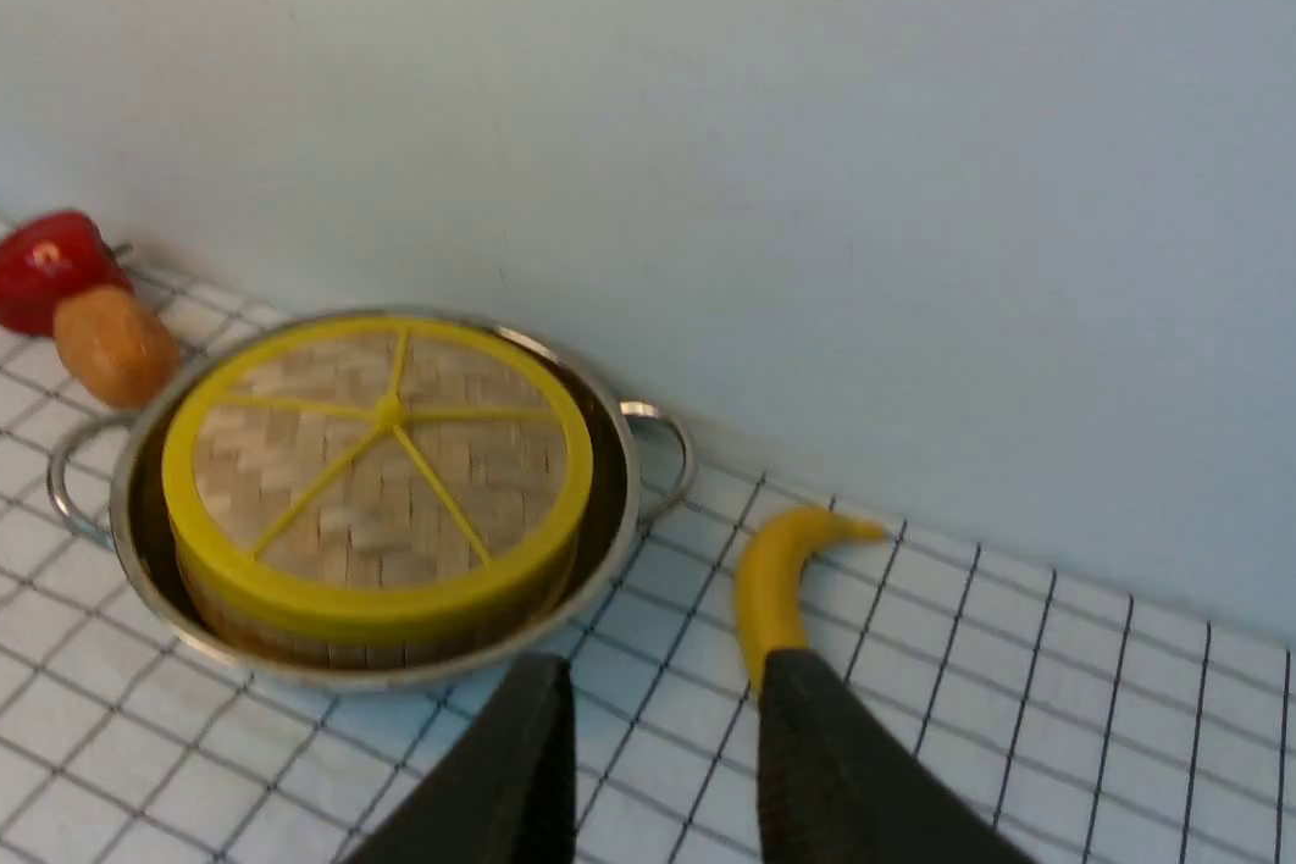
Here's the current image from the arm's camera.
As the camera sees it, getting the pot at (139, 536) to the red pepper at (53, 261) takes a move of 12 cm to the left, 16 cm up and 14 cm forward.
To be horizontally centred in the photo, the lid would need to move right.
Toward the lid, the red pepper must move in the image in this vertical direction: down.
